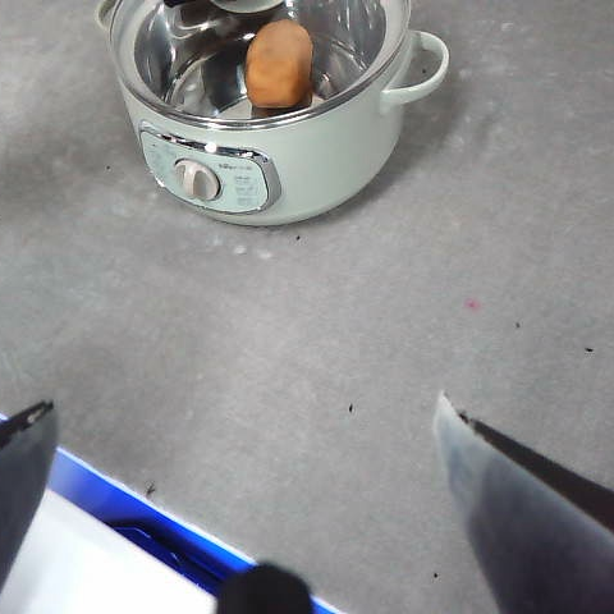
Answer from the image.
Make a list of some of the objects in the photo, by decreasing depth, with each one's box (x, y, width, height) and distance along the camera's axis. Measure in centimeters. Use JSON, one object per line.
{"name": "light green electric pot", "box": [97, 0, 352, 225], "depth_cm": 54.4}
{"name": "brown potato", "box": [246, 19, 67, 90], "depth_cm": 48.8}

